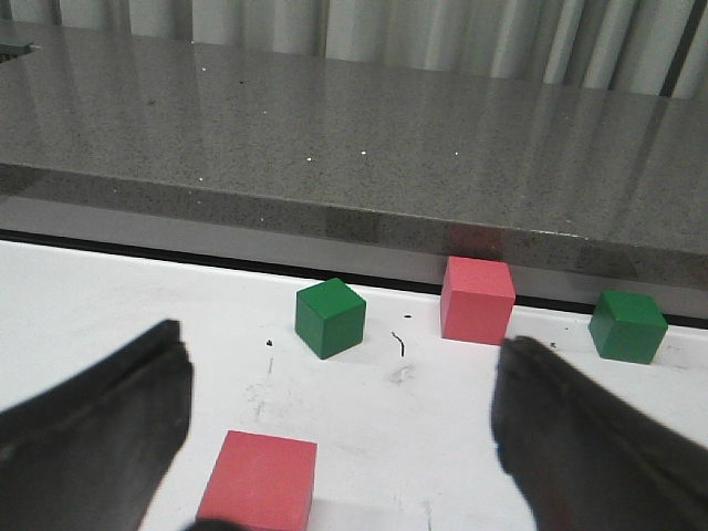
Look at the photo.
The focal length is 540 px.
Estimate how far the spot at x=262, y=352 lies from the spot at x=498, y=38 in the physical scene. 85.4 centimeters.
Depth estimate for the spot at x=114, y=360, please. 8.9 centimeters.
Tell me the distance from the camera to the spot at x=262, y=352. 50.5 centimeters.
Is the spot at x=377, y=408 or the spot at x=498, y=38 the nearer one? The spot at x=377, y=408.
Could you estimate how far the spot at x=653, y=420 is from the camera? 7.7 centimeters.
Depth-wise, which is further back, the spot at x=12, y=328 or the spot at x=97, y=214? The spot at x=97, y=214.
